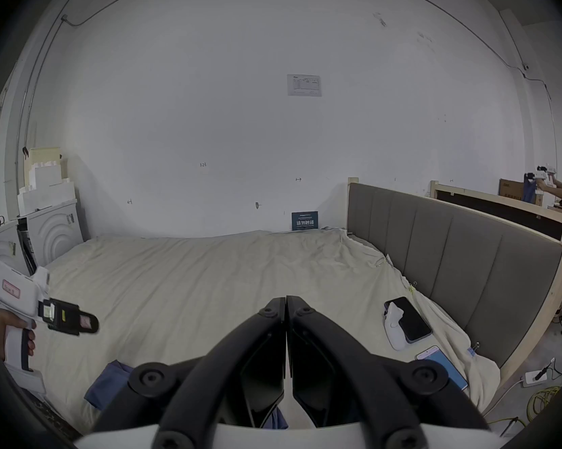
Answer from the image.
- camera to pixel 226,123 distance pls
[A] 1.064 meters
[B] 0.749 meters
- A
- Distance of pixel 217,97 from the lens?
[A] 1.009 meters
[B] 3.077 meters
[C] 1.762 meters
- A
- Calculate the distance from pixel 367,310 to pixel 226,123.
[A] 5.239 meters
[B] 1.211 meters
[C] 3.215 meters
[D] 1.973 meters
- B
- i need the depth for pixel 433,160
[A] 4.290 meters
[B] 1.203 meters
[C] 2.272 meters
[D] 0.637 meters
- B
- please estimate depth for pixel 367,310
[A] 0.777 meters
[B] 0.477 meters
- B
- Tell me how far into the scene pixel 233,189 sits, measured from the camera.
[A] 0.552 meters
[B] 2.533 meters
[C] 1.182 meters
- C
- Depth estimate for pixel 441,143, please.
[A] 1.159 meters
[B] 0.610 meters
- A
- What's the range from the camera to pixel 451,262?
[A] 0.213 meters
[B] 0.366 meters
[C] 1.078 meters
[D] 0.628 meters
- B
